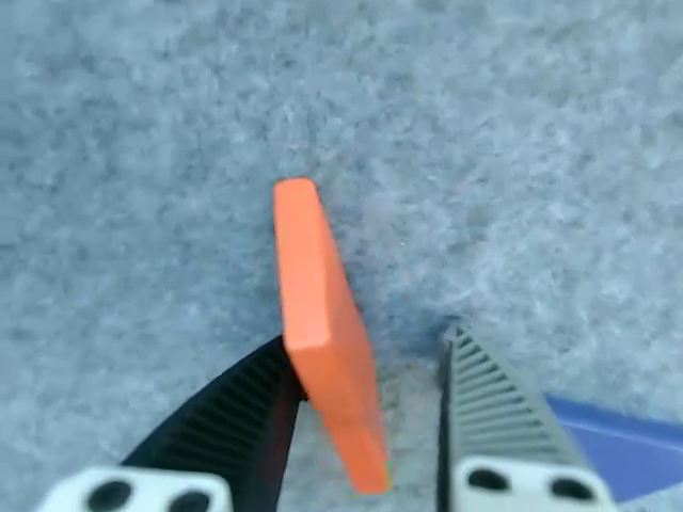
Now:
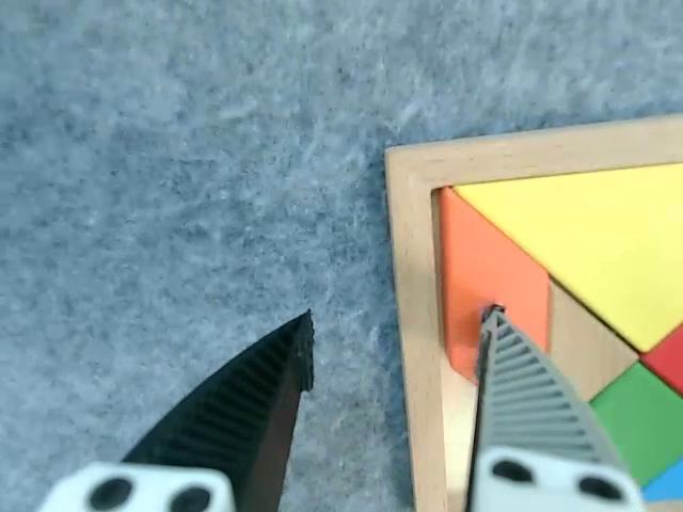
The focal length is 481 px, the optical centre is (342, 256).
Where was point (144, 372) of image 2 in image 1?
[407, 214]
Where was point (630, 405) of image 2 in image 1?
out of view
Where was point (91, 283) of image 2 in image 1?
[341, 85]
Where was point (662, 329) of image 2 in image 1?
out of view
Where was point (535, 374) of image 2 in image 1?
on the gripper
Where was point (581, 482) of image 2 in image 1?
on the gripper
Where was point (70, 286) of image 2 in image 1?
[312, 94]
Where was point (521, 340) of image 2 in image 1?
on the gripper
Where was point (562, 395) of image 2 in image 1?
on the gripper
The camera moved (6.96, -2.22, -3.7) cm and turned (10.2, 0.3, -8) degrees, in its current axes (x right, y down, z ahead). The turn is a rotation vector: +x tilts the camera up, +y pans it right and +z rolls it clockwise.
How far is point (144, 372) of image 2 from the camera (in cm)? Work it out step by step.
Match in image 1: (407, 214)
Lens distortion: small
Corrected for the turn = (407, 214) rotated by (-10.2, -0.3, 8) degrees = (404, 309)
Disparity in x = 404 - 144 = 260 px
Pixels from centre = 404 - 342 = 62 px
Depth = (focal length × move right - pixels from centre × move ahead) / disparity = (481 × 6.96 - 62 × (-3.7)) / 260 = (3347.76 - (-229.4)) / 260 = 3577.16 / 260 = 13.8 cm
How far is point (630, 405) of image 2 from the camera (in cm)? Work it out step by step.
Match in image 1: out of view, so can't triangulate
Depth ≈ 13.0 cm
